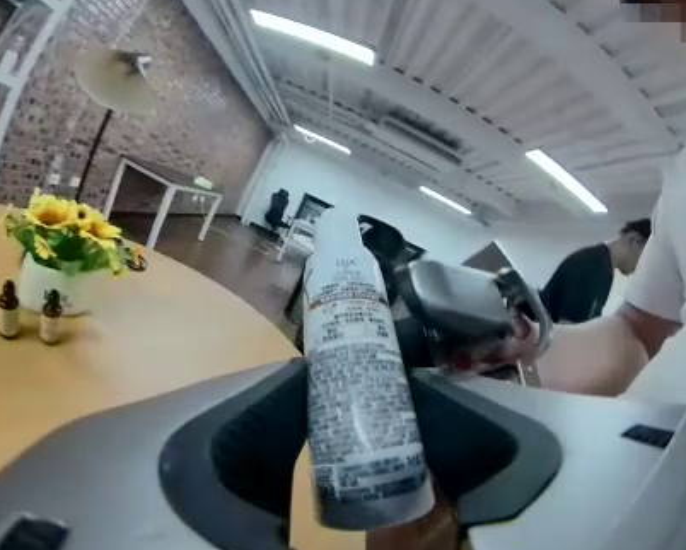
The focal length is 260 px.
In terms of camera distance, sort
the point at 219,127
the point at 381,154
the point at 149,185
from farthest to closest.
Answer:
the point at 381,154 → the point at 219,127 → the point at 149,185

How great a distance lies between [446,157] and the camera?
3528 mm

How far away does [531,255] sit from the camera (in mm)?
3880

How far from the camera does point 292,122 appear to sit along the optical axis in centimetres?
486.0

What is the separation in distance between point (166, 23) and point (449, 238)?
6.02 m

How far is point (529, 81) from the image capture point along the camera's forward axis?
159.8 cm

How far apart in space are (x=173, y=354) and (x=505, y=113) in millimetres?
3399

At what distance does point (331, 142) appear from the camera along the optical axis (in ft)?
16.12

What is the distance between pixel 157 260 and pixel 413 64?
3.02 metres

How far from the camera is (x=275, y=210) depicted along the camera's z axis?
5632 mm

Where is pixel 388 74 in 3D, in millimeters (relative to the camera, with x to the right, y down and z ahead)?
(518, -2316, 2417)

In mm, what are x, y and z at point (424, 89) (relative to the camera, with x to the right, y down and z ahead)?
(954, -2154, 2461)

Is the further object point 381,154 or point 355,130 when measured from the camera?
point 381,154

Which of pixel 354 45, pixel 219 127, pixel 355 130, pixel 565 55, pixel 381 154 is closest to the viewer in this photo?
pixel 565 55

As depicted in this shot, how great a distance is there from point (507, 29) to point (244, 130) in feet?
15.03

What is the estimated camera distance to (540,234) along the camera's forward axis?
3.77 meters

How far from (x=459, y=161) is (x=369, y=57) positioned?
2535 mm

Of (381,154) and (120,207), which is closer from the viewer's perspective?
(120,207)

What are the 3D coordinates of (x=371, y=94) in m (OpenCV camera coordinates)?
(0.403, -2.630, 3.201)

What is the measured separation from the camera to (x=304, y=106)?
4.12m

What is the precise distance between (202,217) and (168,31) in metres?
3.28

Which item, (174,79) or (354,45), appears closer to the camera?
(354,45)

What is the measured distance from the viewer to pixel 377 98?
3210 millimetres
